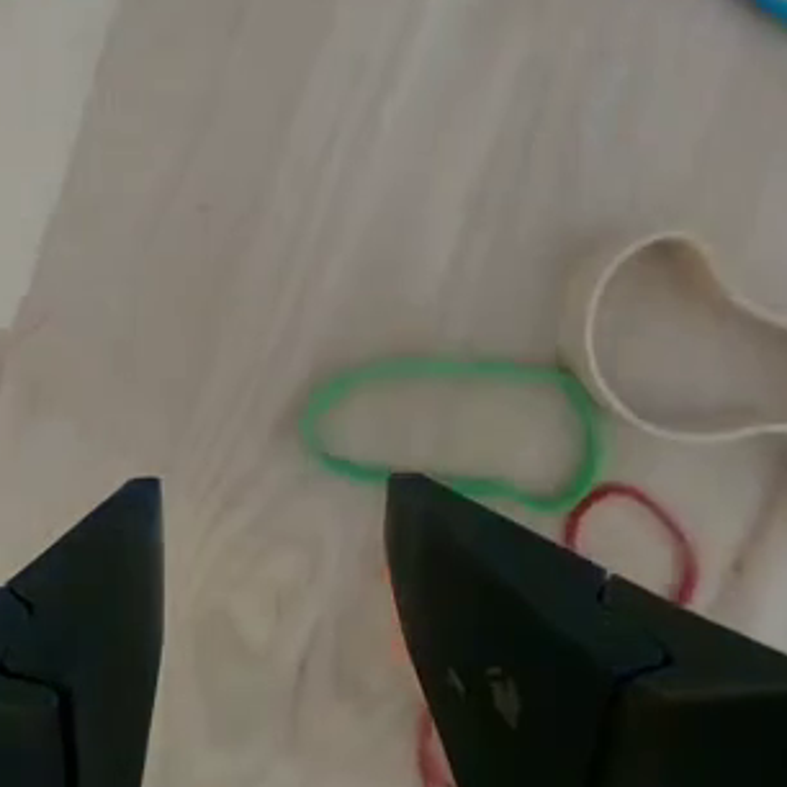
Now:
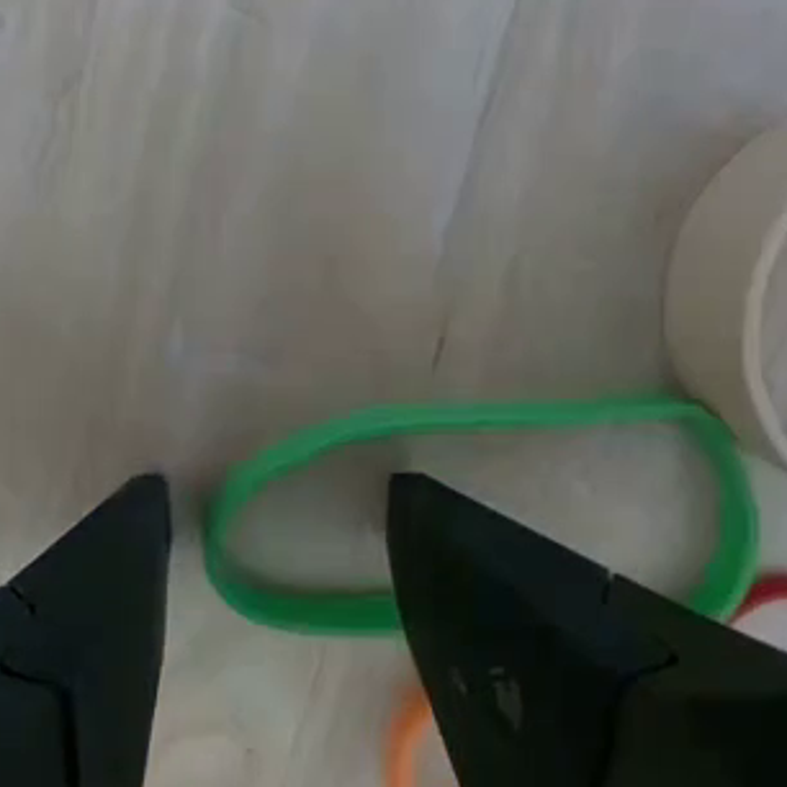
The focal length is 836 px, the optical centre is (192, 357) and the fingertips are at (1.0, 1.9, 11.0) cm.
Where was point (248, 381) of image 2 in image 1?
[335, 338]
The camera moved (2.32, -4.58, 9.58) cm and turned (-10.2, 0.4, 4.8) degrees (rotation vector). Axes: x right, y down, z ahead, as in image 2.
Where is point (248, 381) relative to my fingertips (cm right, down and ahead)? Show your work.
In image 1: (335, 338)
Lens distortion: small
With the camera's turn undone = (335, 338) rotated by (10.2, -0.4, -4.8) degrees = (324, 175)
Shift in y = 175 - 381 = -206 px
Pixels from centre = 175 - 357 = -182 px
Depth = (focal length × move down - pixels from centre × move ahead) / shift = (836 × (-4.58) - (-182) × 9.58) / (-206) = (-3828.88 - (-1743.56)) / (-206) = -2085.32 / (-206) = 10.1 cm
Right of the camera = (x - centre x) × depth / focal length = (248 - 192) × 10.1 / 836 = 0.7 cm
Down from the camera = (y - centre y) × depth / focal length = (381 - 357) × 10.1 / 836 = 0.3 cm
From the fingertips = (right, down, depth) - fingertips = (0.7, 0.3, 10.1) - (1.0, 1.9, 11.0) = (-0.3, -1.6, -0.9) cm
Is that point where the fingertips would close? no
